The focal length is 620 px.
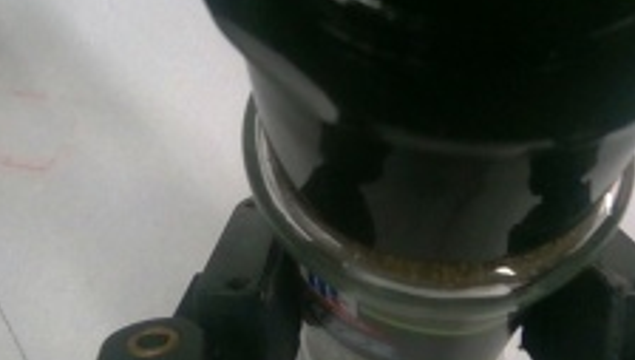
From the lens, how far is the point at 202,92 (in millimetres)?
173

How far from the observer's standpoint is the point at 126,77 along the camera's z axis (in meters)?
0.178

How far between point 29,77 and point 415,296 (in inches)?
6.31

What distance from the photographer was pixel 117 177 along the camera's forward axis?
0.160m

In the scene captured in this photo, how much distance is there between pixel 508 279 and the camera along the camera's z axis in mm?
53

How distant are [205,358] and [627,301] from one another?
0.047 meters

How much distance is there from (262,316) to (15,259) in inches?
4.05

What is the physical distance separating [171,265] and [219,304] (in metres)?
0.079

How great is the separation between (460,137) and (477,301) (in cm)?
2.0

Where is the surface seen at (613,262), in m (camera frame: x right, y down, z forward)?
(0.037, 0.010, 0.073)

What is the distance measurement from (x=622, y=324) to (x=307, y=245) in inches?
1.52

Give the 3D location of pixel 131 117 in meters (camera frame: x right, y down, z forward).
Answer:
(-0.050, -0.017, 0.170)

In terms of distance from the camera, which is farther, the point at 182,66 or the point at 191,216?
the point at 182,66

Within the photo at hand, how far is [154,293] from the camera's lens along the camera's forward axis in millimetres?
142

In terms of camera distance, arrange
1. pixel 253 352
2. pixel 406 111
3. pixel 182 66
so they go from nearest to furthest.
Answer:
pixel 406 111 < pixel 253 352 < pixel 182 66

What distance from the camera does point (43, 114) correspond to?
172 millimetres

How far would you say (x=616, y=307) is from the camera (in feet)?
0.219

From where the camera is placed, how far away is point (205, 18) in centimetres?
18.9

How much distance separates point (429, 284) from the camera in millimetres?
52

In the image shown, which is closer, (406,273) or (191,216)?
(406,273)

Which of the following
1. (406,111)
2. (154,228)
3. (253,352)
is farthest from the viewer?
(154,228)

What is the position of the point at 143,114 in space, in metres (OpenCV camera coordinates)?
(-0.047, -0.017, 0.170)
